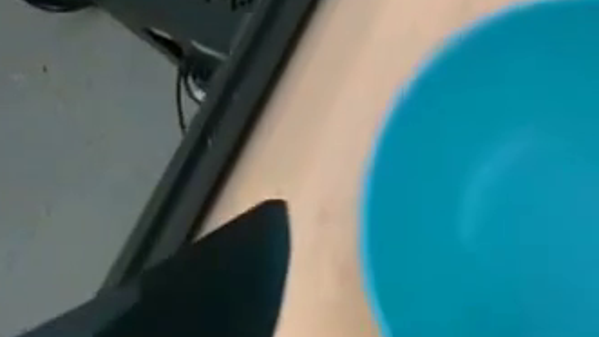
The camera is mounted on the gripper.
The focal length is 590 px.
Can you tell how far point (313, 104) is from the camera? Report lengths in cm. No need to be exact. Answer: 25cm
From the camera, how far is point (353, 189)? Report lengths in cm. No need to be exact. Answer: 24cm
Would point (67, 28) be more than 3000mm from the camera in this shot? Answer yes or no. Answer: No
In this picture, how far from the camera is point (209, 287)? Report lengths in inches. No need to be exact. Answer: 3in
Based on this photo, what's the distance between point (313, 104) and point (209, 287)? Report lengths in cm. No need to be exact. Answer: 18cm
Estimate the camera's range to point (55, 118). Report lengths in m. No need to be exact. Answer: 1.12m
